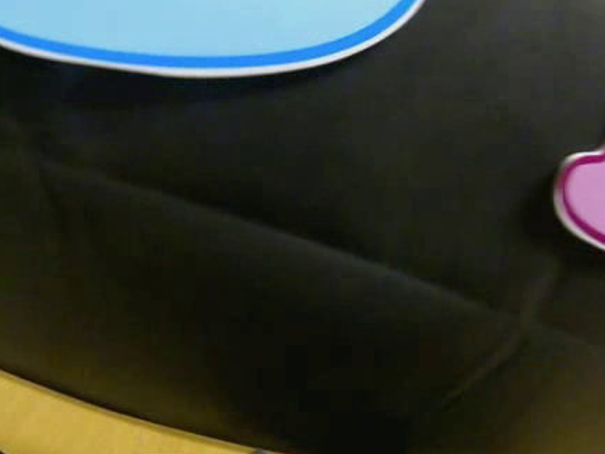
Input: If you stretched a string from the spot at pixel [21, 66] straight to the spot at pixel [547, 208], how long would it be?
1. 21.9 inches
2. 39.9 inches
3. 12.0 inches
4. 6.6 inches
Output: 3
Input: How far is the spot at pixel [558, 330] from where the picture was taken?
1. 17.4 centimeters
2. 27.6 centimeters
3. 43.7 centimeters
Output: 2
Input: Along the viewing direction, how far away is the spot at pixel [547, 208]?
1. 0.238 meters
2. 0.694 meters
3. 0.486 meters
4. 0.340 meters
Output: 1
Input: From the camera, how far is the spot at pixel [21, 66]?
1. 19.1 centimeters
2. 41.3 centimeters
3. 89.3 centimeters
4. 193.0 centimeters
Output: 1
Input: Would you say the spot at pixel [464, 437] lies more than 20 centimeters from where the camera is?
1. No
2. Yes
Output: 2
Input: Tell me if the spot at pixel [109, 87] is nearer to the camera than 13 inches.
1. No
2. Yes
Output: 2
